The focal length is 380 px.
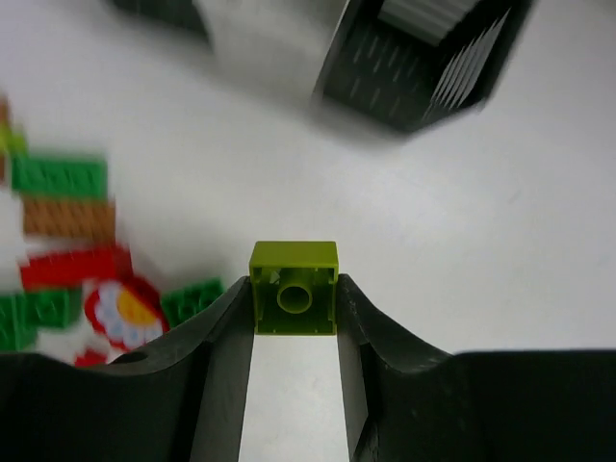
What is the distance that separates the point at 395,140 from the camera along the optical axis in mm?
300

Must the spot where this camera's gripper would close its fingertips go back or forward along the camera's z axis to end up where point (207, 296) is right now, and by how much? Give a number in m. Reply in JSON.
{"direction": "forward", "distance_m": 0.131}

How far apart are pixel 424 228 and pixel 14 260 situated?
321 mm

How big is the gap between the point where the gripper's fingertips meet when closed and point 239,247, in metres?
0.159

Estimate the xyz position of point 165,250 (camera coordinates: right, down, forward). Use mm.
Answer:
(-113, 13, 295)

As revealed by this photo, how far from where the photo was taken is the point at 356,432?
0.090 metres

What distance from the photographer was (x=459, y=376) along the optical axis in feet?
0.120

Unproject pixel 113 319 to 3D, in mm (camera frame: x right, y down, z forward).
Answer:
(-139, 60, 266)

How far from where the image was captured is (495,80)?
0.195 metres

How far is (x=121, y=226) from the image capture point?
29.1 centimetres

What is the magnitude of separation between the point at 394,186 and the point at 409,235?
0.137ft

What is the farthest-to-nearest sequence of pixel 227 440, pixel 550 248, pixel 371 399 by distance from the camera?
pixel 550 248 > pixel 227 440 > pixel 371 399

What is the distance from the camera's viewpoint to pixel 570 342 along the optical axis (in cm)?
32.8

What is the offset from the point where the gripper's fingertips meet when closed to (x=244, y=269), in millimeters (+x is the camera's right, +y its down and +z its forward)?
(-46, 9, 152)

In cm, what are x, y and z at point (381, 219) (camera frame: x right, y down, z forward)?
(5.7, -1.1, 30.6)

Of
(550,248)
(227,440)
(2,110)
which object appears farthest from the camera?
(550,248)

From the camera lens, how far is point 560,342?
0.327 meters

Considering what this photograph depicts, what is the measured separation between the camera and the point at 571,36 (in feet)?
0.997

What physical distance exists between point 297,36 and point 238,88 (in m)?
0.060

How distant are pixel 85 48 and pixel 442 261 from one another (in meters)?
0.320

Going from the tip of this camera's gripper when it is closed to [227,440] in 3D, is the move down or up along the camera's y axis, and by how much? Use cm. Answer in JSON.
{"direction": "down", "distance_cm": 3.2}

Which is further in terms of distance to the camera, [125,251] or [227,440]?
[125,251]

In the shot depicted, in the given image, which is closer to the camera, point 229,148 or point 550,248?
point 229,148

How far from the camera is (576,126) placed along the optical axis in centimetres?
31.1

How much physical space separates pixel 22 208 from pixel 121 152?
0.086m

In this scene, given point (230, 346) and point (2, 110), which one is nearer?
point (230, 346)

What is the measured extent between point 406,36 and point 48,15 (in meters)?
0.263
